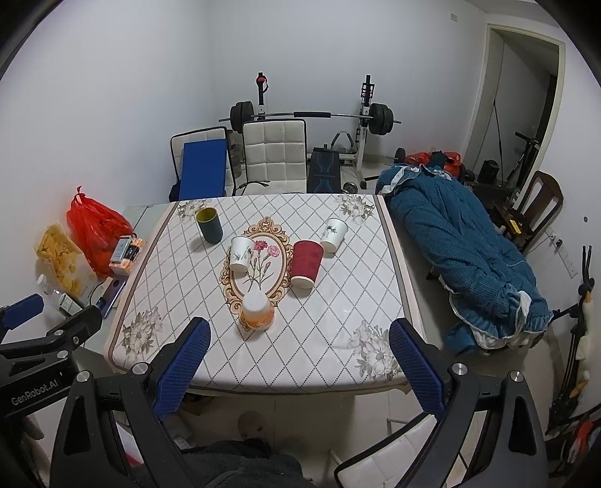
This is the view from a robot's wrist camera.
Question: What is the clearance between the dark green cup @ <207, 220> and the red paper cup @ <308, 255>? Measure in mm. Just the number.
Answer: 254

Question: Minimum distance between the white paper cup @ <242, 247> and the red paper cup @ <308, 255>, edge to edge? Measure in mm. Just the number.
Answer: 122

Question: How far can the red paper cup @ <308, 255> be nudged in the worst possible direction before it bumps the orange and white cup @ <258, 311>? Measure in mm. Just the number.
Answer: 94

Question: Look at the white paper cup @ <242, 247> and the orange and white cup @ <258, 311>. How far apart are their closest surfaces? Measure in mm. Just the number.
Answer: 123

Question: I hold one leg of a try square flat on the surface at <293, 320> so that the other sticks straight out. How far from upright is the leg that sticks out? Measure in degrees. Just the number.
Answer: 0

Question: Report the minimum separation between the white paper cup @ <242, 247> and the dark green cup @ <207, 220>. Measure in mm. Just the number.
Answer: 79

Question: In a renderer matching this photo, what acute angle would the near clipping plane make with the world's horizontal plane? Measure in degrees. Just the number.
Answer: 43

